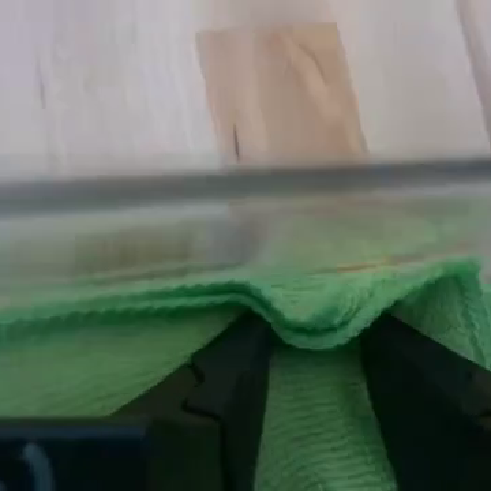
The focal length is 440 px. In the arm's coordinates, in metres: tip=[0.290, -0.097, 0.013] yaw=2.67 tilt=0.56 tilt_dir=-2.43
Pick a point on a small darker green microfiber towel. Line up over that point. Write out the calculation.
Small darker green microfiber towel: at (314, 306)
Spot straight below the gripper: (316, 326)
Offset right in the picture ≈ -0.002 m
Offset up in the picture ≈ 0.004 m
Picture right, in the arm's axes = (cos(yaw), sin(yaw)) = (cos(2.67), sin(2.67)) = (-0.891, 0.454)
Picture up, in the arm's axes = (-sin(yaw), cos(yaw)) = (-0.454, -0.891)
Move = offset right × picture right + offset up × picture up = -0.002 × (-0.891, 0.454) + 0.004 × (-0.454, -0.891) = (0.000, -0.004) m
New position = tip + move = (0.290, -0.097) + (0.000, -0.004) = (0.290, -0.101) m
Distance to move = √(0.000² + (-0.004)²) = 0.004 m
Lined up before the move (within 0.02 m)? 0.004 < 0.02, so yes
